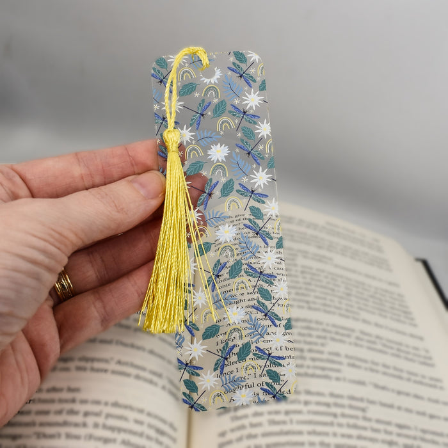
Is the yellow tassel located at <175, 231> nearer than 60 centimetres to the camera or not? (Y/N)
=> Y
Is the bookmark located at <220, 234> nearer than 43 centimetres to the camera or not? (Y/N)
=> Y
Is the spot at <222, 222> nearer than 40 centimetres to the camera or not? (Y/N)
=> Y
